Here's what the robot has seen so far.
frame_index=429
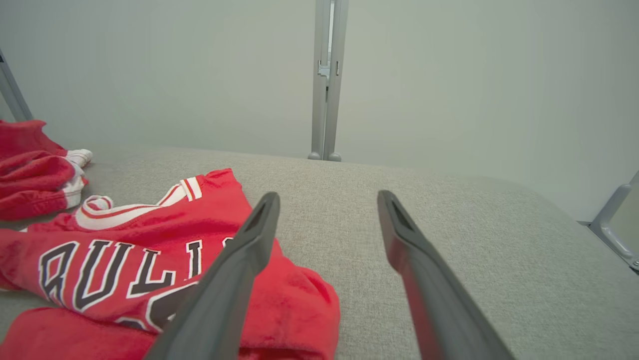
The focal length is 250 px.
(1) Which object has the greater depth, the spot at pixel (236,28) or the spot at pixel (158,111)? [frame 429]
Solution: The spot at pixel (158,111).
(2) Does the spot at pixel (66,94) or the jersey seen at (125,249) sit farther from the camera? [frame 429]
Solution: The spot at pixel (66,94).
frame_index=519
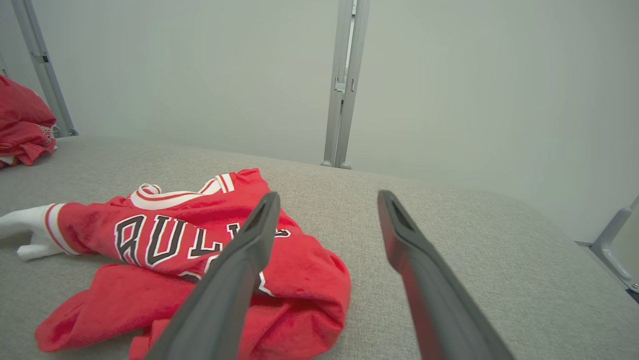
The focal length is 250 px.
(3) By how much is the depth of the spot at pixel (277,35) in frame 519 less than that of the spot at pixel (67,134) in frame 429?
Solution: 0.14 meters.
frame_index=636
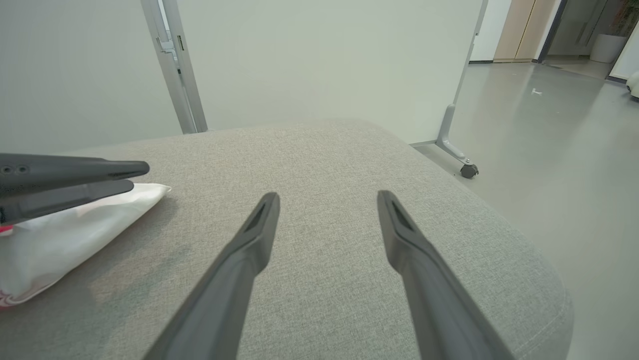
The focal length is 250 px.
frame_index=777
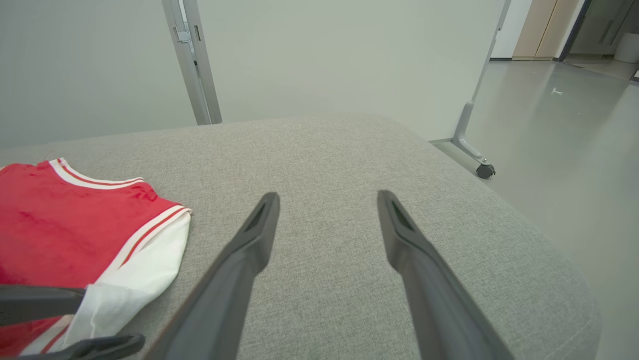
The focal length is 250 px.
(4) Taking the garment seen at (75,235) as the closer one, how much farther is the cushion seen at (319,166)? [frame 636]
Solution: 0.16 meters.
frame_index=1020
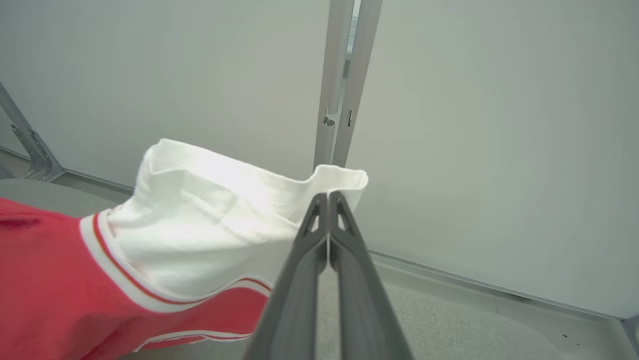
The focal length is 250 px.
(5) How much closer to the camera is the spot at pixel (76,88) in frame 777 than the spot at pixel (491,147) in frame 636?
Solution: 0.75 meters.
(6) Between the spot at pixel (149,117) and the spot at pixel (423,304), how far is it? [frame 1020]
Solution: 0.71 meters.
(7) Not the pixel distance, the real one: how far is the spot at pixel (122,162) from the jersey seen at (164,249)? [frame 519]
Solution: 0.32 meters.
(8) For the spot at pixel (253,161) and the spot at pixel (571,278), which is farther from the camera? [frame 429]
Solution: The spot at pixel (253,161).
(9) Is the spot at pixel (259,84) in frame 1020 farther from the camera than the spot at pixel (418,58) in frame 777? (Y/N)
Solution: N.
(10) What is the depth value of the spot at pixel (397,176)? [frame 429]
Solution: 0.41 meters.
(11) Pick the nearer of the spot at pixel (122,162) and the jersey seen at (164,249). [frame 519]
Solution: The jersey seen at (164,249).
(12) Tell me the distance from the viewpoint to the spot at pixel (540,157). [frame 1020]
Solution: 0.45 meters.
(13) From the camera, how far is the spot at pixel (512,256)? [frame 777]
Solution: 0.23 meters.
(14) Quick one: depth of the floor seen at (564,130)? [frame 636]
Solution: 1.57 meters.
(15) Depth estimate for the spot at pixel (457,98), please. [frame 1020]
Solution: 0.42 meters.
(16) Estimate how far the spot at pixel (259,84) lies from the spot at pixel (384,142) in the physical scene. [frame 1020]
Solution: 0.28 meters.
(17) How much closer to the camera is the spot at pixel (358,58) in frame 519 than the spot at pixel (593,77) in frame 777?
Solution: 1.88 meters.
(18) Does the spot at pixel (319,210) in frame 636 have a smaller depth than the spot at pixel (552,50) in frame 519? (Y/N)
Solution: Y.
